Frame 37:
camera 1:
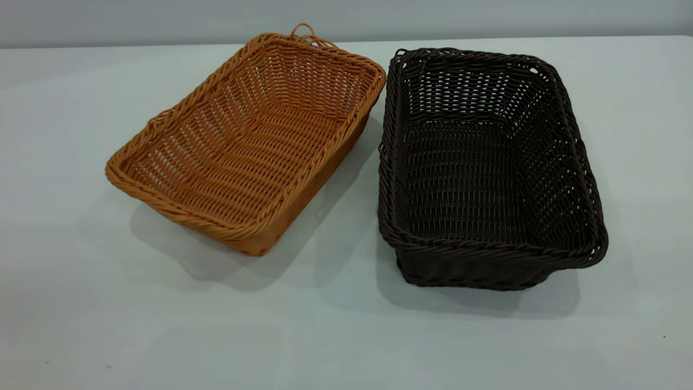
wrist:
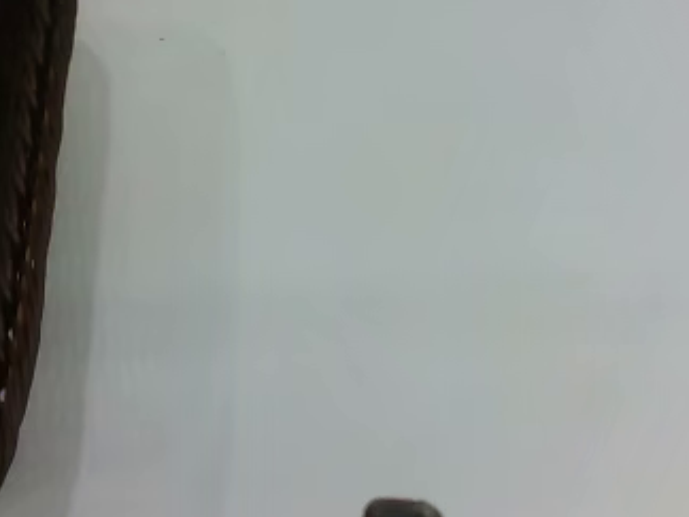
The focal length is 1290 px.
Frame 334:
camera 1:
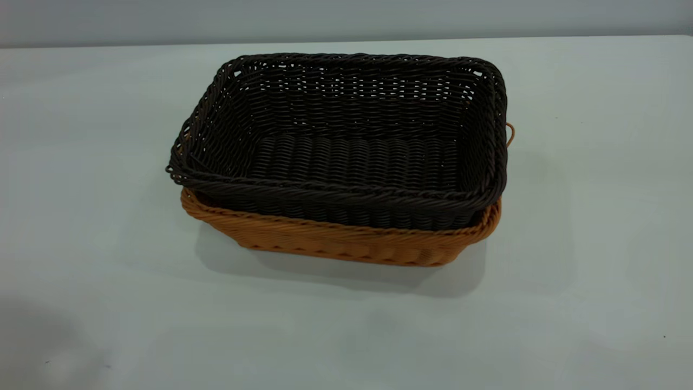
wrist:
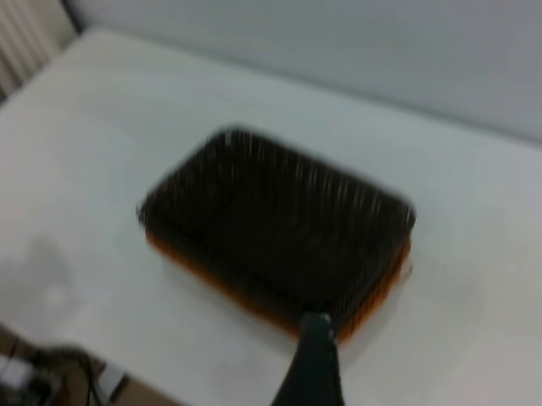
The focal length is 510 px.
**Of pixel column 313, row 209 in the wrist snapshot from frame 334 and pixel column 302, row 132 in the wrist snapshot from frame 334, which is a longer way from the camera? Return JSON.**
{"answer": "pixel column 302, row 132 in the wrist snapshot from frame 334"}

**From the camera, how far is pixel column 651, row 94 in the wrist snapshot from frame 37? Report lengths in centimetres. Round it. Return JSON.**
{"answer_cm": 62}

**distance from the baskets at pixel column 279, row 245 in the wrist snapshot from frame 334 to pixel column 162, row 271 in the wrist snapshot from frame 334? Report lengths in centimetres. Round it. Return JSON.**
{"answer_cm": 17}

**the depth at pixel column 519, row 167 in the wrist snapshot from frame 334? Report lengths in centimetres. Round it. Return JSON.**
{"answer_cm": 75}

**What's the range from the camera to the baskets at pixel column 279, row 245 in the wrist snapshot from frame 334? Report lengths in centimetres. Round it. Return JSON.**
{"answer_cm": 70}

